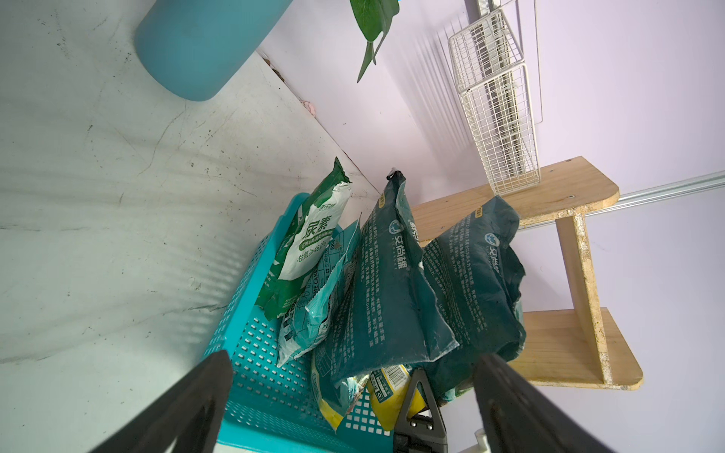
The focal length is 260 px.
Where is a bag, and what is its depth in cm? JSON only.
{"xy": [308, 236], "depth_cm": 28.0}
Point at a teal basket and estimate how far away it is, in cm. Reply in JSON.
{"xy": [265, 392], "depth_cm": 34.3}
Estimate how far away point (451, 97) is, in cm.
54.6
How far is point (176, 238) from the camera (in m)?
0.301
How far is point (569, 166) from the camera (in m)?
0.502
